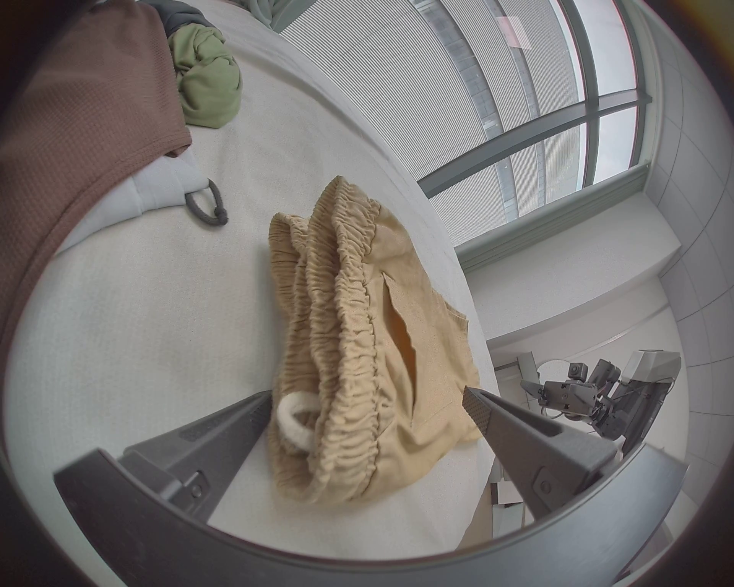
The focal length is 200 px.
distance from camera to point (529, 364): 172 cm
real distance point (529, 364) to point (406, 141): 242 cm
lens-to-point (311, 120) distance: 24 cm
